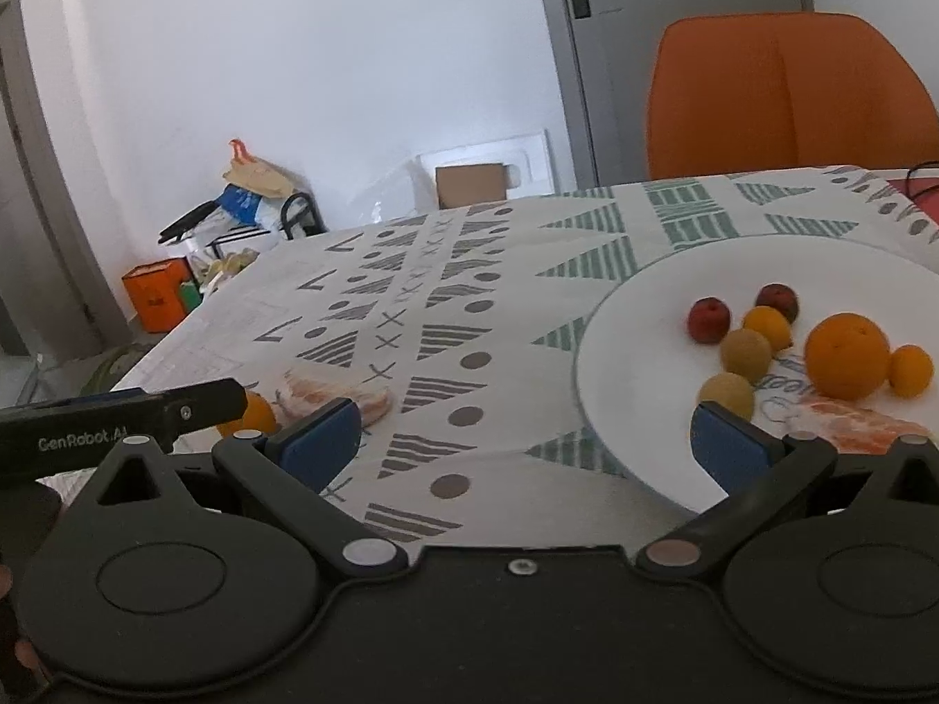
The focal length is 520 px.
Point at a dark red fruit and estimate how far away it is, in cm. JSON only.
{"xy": [709, 317], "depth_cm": 25.4}
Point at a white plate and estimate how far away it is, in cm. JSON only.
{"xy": [640, 371], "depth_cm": 23.6}
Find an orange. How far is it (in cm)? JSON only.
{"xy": [845, 348], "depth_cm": 18.9}
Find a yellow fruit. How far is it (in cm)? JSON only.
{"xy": [768, 320], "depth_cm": 23.8}
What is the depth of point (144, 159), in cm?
185.1
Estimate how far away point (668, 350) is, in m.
0.25
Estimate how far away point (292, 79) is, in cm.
164.6
